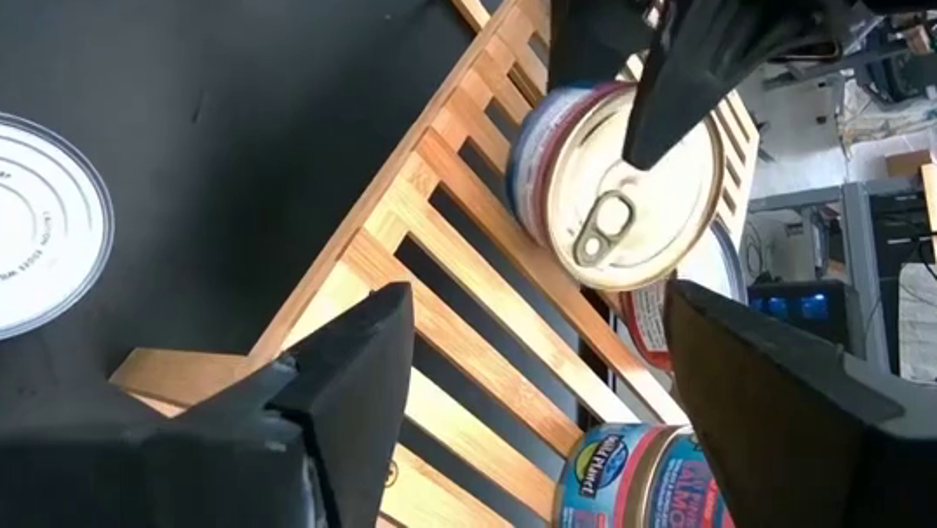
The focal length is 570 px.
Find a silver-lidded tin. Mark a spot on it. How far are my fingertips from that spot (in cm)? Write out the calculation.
Where the fingertips would meet: at (532, 311), depth ≈ 10.9 cm
Silver-lidded tin: at (18, 211), depth ≈ 21.6 cm
Forward = object depth − fingertip depth = 21.6 − 10.9 = 10.7 cm
Right of the fingertips ≈ -18.7 cm
Down from the fingertips ≈ -1.9 cm
Total distance = √(forward² + right² + down²) = √(10.7² + (-18.7)² + (-1.9)²) = 21.6 cm
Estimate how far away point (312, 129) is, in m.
0.380
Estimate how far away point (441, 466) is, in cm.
21.4
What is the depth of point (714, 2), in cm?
17.9
